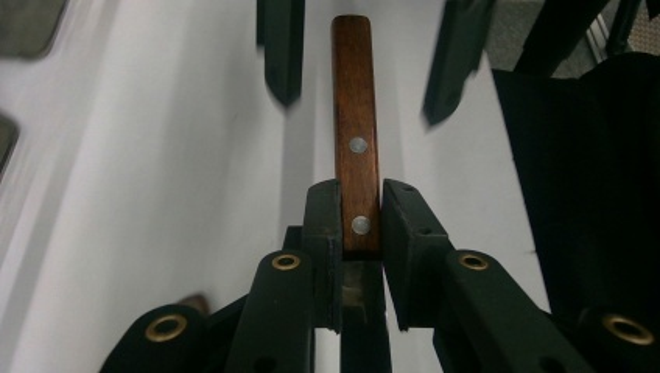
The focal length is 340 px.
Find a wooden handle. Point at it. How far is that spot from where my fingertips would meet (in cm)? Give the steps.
Where the fingertips would meet: at (360, 205), depth: about 11.2 cm
Wooden handle: at (355, 148), depth: about 9.7 cm
Ahead = object depth - fingertip depth = 9.7 - 11.2 = -1.5 cm
Right of the fingertips: about -0.3 cm
Down from the fingertips: about -1.7 cm
Total distance = sqrt(ahead^2 + right^2 + down^2) = sqrt((-1.5)^2 + (-0.3)^2 + (-1.7)^2) = 2.3 cm
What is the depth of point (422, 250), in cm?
7.3
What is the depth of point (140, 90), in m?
0.188
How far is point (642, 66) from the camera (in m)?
0.294
